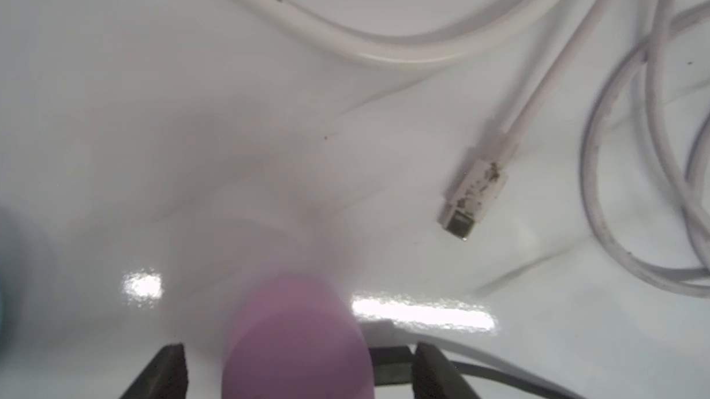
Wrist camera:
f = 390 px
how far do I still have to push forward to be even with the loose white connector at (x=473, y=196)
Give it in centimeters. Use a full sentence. Only counting the approach direction, the loose white connector at (x=473, y=196) is forward of the fingertip plane by 4.0 cm.
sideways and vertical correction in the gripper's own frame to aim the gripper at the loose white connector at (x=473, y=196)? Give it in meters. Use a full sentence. Aligning the claw with the loose white connector at (x=473, y=196) in the gripper's own frame takes 0.054 m to the right and 0.021 m up.
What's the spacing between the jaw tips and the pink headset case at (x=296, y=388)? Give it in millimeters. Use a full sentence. From the fingertips, the distance to the pink headset case at (x=296, y=388) comes to 4 mm.
